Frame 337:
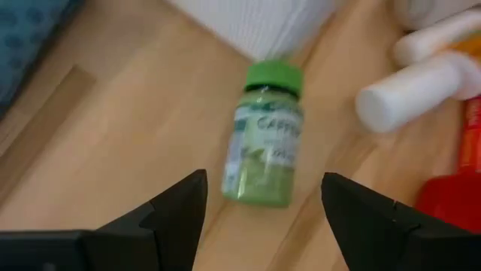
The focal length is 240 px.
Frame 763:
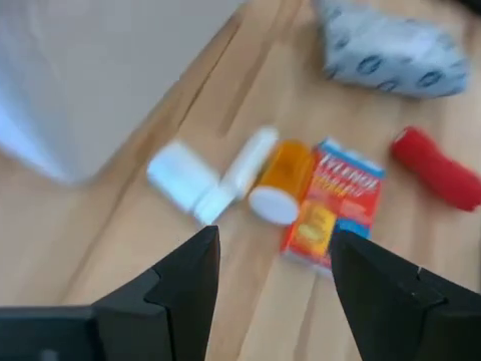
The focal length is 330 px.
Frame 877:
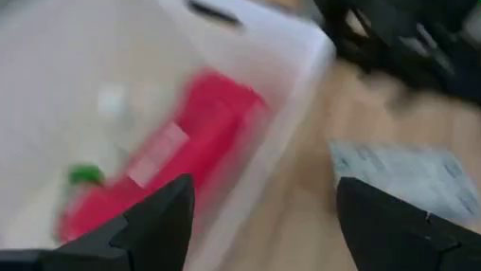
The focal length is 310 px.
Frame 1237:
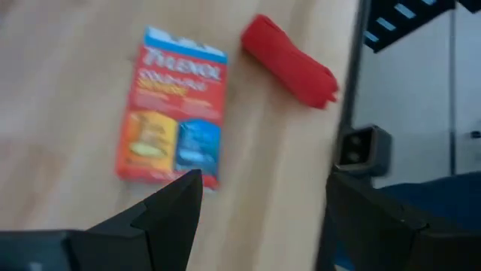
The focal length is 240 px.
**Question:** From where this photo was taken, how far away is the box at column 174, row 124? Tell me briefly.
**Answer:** It's about 0.206 metres away.

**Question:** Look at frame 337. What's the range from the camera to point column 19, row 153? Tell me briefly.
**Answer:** I'd estimate 0.185 metres.

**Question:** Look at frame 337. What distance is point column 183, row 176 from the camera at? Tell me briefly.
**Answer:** Depth: 0.196 metres.

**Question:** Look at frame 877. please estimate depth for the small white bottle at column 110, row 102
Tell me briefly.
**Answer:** 0.439 metres.

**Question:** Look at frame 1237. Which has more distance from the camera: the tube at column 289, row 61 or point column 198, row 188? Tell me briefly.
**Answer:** I think the tube at column 289, row 61.

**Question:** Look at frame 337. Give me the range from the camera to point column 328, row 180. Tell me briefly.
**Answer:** I'd estimate 0.099 metres.

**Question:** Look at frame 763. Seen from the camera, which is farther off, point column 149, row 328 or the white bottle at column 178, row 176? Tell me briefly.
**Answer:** The white bottle at column 178, row 176 is more distant.

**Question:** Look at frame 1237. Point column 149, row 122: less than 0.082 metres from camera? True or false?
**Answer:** False

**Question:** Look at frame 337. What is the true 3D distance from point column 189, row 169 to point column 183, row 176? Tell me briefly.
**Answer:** Around 0.007 metres, point to point.

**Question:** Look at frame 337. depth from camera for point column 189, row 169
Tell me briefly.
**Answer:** Estimated at 0.197 metres.

